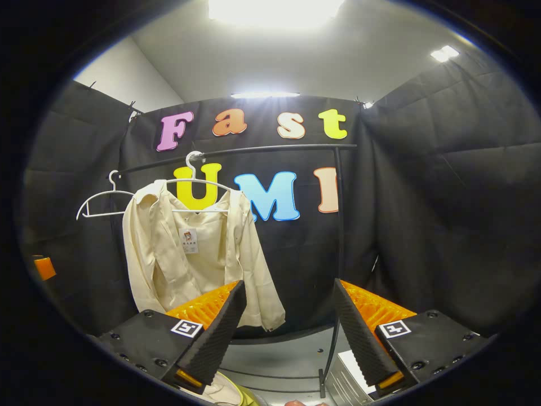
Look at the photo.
Question: How far away does point (371,133) sit from the point where this was shot? (Unit: inches) Format: JSON
Answer: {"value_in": 40.8}

Question: How much greater is the camera distance to point (304,110) than to point (196,281)? (Unit: inches) Format: JSON
Answer: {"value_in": 24.0}

Question: What's the distance to point (311,273) from the camera position? (Unit: inches) Format: JSON
Answer: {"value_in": 41.4}

